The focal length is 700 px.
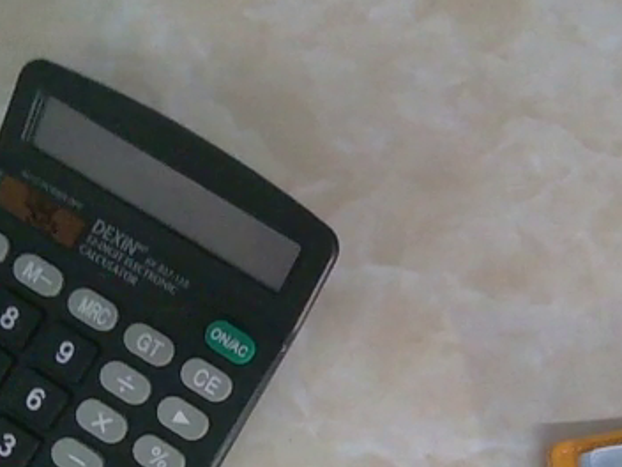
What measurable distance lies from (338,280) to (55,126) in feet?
0.35

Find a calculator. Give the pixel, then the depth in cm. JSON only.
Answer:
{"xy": [69, 336], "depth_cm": 22.3}

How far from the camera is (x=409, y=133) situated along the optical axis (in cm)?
27.2

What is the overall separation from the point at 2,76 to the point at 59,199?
0.245 ft

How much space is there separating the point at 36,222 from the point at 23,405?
0.193ft

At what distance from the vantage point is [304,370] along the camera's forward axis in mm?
244

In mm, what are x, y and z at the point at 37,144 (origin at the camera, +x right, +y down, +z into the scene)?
(-88, -29, 235)

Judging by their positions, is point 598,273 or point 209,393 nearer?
point 209,393

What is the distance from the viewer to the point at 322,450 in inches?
9.28

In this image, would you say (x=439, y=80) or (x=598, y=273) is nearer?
(x=598, y=273)

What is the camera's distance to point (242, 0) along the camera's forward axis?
28.8 cm

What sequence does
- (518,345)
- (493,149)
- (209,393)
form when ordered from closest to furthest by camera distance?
(209,393) → (518,345) → (493,149)

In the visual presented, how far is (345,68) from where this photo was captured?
28.0cm

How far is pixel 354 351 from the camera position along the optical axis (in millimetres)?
246

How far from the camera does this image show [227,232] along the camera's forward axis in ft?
0.73

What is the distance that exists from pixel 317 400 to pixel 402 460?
36 mm

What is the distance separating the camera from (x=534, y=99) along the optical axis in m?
0.28

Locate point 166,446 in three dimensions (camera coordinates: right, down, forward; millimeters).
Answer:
(-45, 66, 215)
